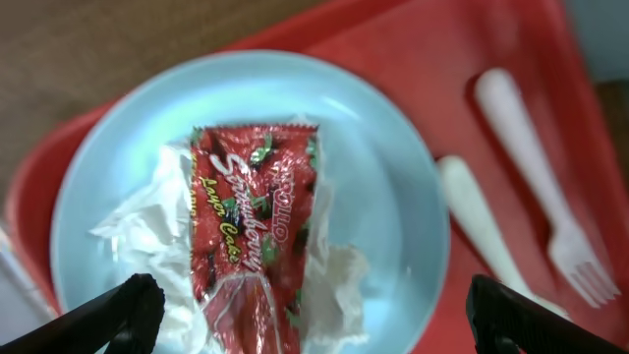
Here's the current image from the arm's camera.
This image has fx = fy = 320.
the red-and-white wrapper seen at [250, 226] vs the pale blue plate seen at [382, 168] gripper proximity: red-and-white wrapper
